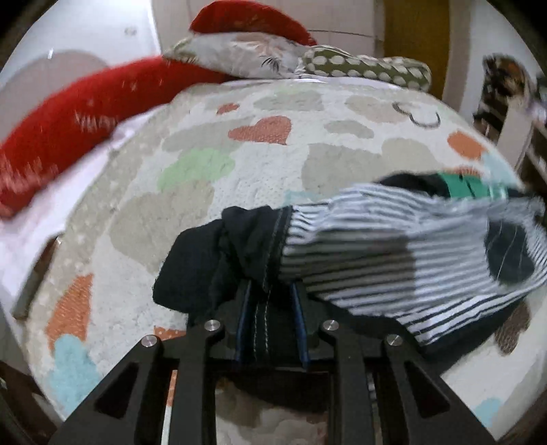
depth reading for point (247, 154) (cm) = 23.6
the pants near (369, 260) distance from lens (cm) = 11.0
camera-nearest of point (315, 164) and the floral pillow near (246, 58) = point (315, 164)
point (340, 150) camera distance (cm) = 22.4
